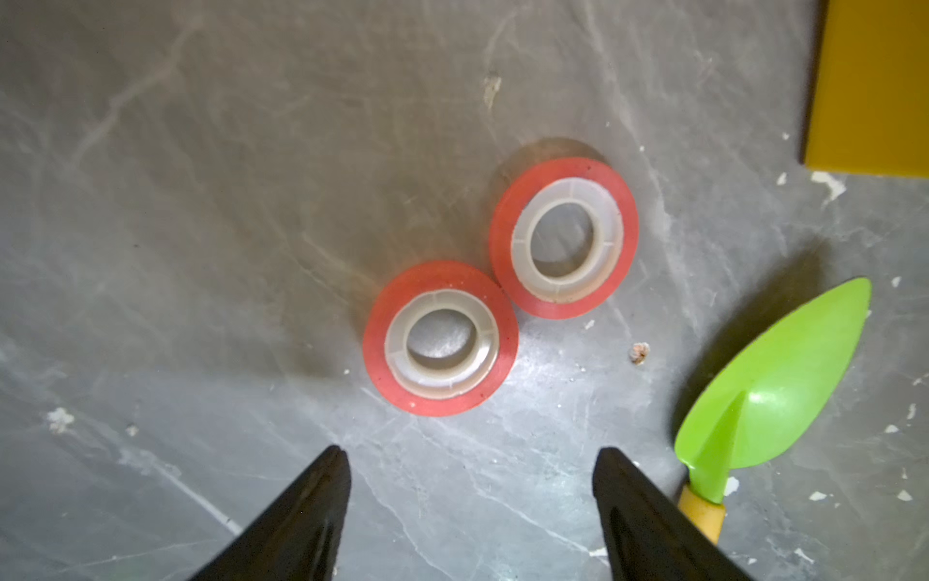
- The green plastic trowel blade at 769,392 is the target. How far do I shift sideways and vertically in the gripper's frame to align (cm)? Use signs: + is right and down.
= [14.3, 2.5]
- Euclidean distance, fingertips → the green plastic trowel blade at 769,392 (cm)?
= 15.4
